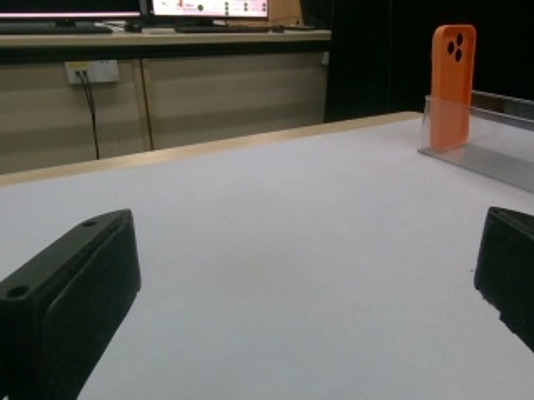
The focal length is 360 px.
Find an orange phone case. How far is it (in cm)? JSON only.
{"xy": [456, 37], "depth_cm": 44.7}
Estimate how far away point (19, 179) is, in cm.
43.6
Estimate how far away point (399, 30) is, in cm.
147.0
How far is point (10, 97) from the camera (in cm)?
120.9
